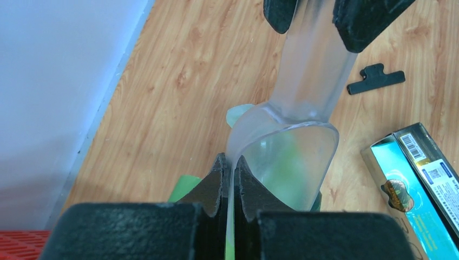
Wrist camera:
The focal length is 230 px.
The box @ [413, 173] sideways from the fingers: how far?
26.9 centimetres to the right
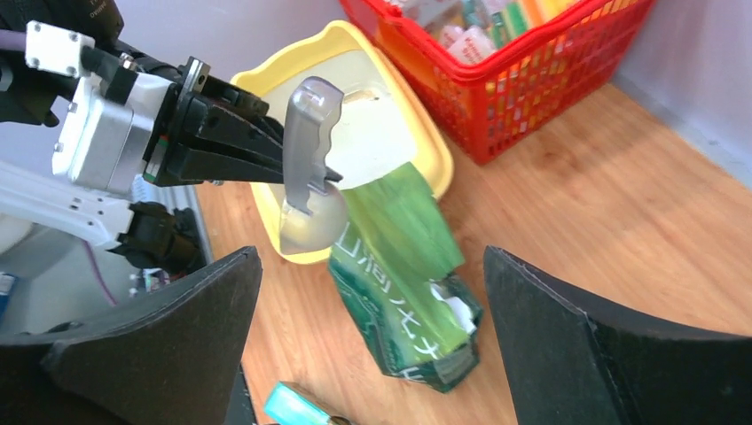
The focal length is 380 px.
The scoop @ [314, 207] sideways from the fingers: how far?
4.1 centimetres to the left
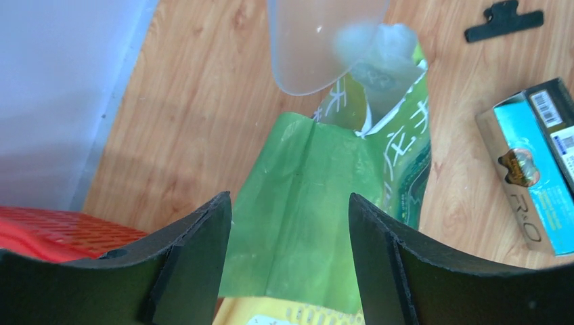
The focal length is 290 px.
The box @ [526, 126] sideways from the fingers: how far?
28.5 centimetres to the right
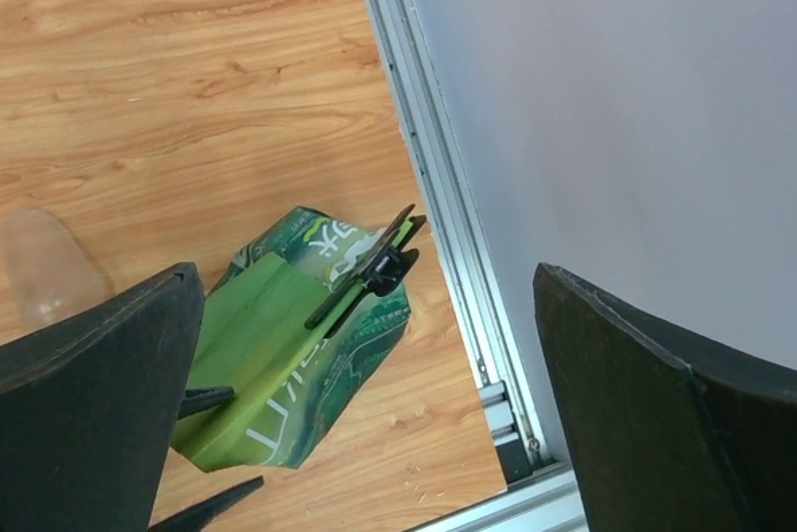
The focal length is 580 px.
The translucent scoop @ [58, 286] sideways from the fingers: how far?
26.2 centimetres to the left
